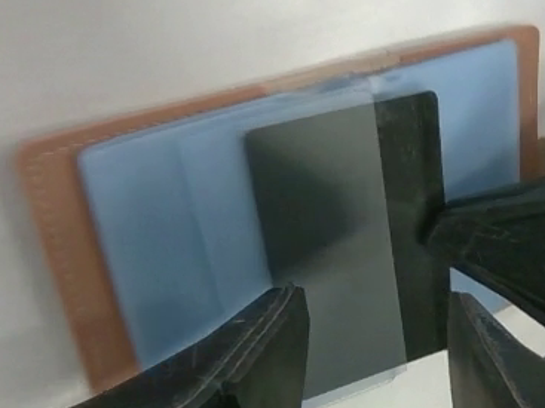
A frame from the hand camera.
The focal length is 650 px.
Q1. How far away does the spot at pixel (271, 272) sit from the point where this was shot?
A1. 7.0 in

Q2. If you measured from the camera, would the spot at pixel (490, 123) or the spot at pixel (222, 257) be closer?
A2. The spot at pixel (222, 257)

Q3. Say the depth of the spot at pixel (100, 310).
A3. 6.4 in

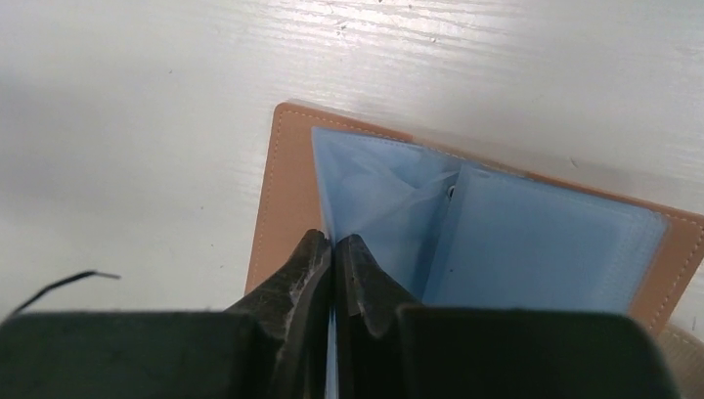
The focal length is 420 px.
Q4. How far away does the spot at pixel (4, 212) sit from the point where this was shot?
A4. 8.8 in

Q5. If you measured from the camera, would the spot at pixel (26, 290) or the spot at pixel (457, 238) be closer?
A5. The spot at pixel (457, 238)

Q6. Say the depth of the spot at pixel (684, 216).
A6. 6.1 in

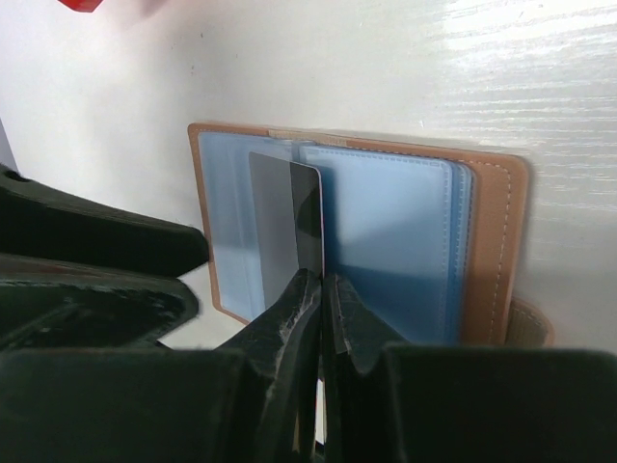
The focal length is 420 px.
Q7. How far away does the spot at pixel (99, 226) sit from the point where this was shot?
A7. 6.6 in

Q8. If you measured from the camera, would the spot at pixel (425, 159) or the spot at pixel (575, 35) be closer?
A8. The spot at pixel (575, 35)

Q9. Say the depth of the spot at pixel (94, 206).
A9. 6.7 in

